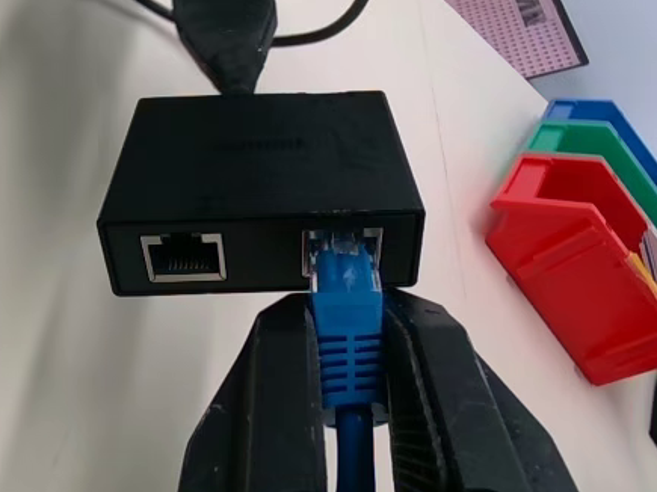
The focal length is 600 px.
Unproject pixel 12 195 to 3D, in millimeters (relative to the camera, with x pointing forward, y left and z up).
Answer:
(191, 105, 17)

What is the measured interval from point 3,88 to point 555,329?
395mm

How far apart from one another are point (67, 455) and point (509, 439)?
143mm

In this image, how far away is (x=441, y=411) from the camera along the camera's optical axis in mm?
66

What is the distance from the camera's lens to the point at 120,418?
18.0 cm

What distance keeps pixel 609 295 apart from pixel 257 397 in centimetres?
39.3

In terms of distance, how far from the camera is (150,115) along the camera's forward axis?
0.454 ft

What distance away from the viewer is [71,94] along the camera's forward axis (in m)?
0.230

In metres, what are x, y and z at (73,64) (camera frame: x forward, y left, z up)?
(0.238, 0.105, 0.075)

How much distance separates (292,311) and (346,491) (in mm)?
26

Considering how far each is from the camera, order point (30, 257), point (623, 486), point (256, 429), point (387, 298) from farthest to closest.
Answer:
point (623, 486)
point (30, 257)
point (387, 298)
point (256, 429)

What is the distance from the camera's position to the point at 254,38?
0.171 m

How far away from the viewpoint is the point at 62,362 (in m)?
0.176

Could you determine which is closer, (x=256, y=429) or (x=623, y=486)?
(x=256, y=429)

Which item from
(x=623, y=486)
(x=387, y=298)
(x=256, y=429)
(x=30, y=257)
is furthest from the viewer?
(x=623, y=486)

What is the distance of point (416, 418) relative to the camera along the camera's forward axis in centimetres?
7.0

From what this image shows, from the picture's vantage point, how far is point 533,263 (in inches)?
16.74

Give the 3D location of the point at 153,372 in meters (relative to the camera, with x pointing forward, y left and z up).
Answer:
(0.197, 0.059, -0.043)

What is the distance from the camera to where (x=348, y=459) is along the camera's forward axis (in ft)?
0.279

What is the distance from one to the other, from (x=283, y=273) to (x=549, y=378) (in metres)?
0.362

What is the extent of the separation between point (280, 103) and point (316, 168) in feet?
0.101

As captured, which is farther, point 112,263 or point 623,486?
point 623,486
